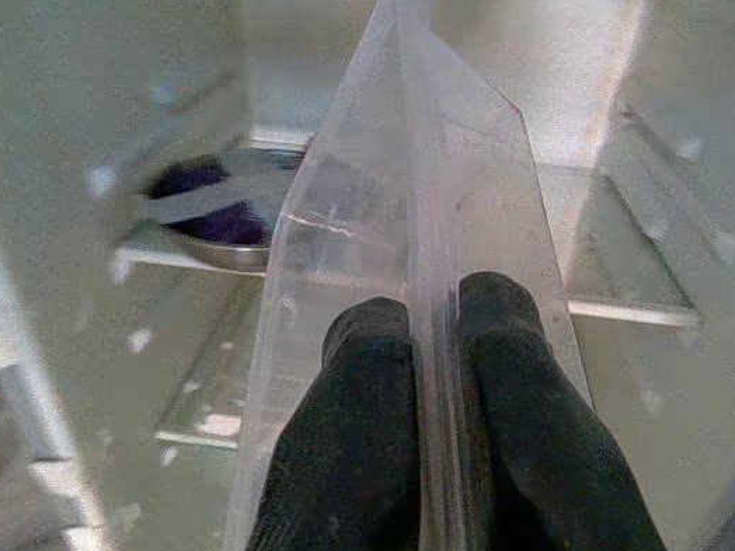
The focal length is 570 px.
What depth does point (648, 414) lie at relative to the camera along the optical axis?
38.8 cm

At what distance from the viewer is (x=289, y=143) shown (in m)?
0.582

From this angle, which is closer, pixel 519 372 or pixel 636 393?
pixel 519 372

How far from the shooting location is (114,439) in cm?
41.2

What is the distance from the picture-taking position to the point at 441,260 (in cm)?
9.6

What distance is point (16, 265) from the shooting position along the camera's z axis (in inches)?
11.79

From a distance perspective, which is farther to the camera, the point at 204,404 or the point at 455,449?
the point at 204,404

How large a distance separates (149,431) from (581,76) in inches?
18.90

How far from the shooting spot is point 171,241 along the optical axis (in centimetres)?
36.8

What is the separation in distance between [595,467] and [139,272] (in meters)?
0.398

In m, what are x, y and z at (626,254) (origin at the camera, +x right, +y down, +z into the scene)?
(0.213, -0.017, 0.461)

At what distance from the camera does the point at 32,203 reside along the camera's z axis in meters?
0.303

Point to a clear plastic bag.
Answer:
(413,220)

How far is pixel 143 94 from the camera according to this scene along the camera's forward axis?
1.274ft

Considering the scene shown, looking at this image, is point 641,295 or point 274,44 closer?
point 641,295

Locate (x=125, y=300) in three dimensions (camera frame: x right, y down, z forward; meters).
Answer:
(-0.168, 0.018, 0.400)

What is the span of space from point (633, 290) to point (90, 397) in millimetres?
399

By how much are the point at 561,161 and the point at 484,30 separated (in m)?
0.145
